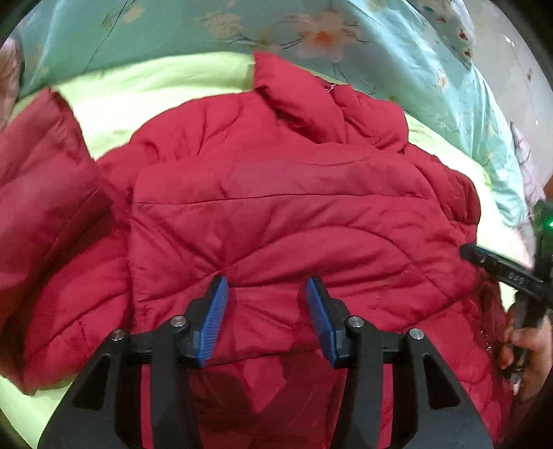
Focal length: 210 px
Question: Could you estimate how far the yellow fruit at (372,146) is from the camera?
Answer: Yellow fruit not visible

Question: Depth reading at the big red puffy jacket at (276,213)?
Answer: Approximately 4.7 in

